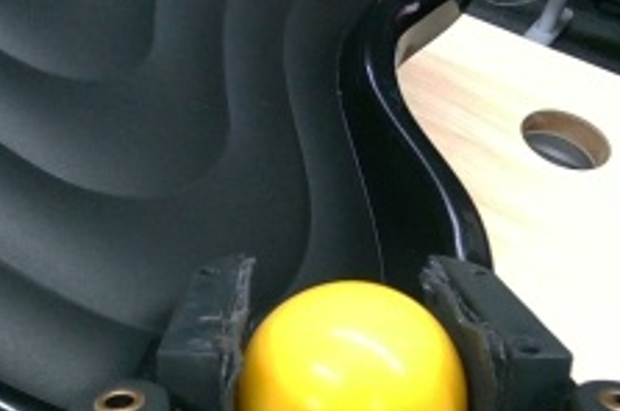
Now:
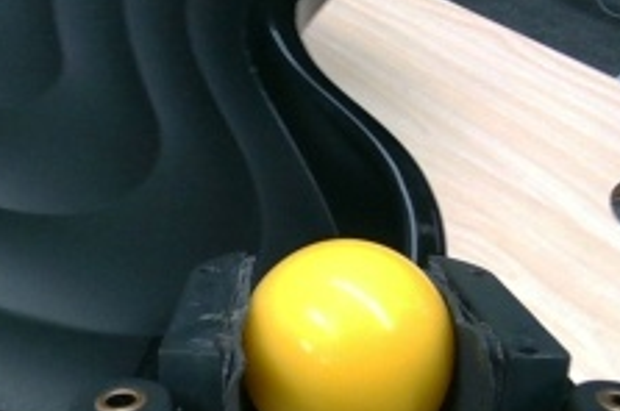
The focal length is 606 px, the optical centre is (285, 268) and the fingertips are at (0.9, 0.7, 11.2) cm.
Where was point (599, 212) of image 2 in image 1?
[512, 141]
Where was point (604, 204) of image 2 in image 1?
[516, 134]
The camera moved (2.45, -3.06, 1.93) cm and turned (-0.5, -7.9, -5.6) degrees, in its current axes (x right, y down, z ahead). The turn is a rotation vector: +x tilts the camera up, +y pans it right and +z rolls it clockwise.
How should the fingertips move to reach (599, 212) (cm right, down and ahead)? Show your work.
Match in image 1: (512, 141)
Lens distortion: small
With the camera's turn undone = (512, 141) rotated by (0.5, 7.9, 5.6) degrees = (626, 155)
Shift in y = 155 - 212 = -57 px
Pixels from centre = 155 - 268 = -113 px
Depth = (focal length * move down - pixels from centre * move ahead) / shift = (606 * (-3.06) - (-113) * 1.93) / (-57) = (-1854.36 - (-218.09)) / (-57) = -1636.27 / (-57) = 28.7 cm
Right of the camera = (x - centre x) * depth / focal length = (599 - 285) * 28.7 / 606 = 14.9 cm
Down from the camera = (y - centre y) * depth / focal length = (212 - 268) * 28.7 / 606 = -2.7 cm
From the fingertips = (right, down, depth) - fingertips = (14.9, -2.7, 28.7) - (0.9, 0.7, 11.2) = (14.0, -3.4, 17.5) cm
Is that point where the fingertips would close? no
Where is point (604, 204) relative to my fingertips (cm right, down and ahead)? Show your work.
Match in image 1: (516, 134)
Lens distortion: small
With the camera's turn undone = (516, 134) rotated by (0.5, 7.9, 5.6) degrees = (632, 148)
Shift in y = 148 - 204 = -56 px
Pixels from centre = 148 - 268 = -120 px
Depth = (focal length * move down - pixels from centre * move ahead) / shift = (606 * (-3.06) - (-120) * 1.93) / (-56) = (-1854.36 - (-231.6)) / (-56) = -1622.76 / (-56) = 29.0 cm
Right of the camera = (x - centre x) * depth / focal length = (604 - 285) * 29.0 / 606 = 15.3 cm
Down from the camera = (y - centre y) * depth / focal length = (204 - 268) * 29.0 / 606 = -3.1 cm
From the fingertips = (right, down, depth) - fingertips = (15.3, -3.1, 29.0) - (0.9, 0.7, 11.2) = (14.4, -3.8, 17.8) cm
Is that point where the fingertips would close? no
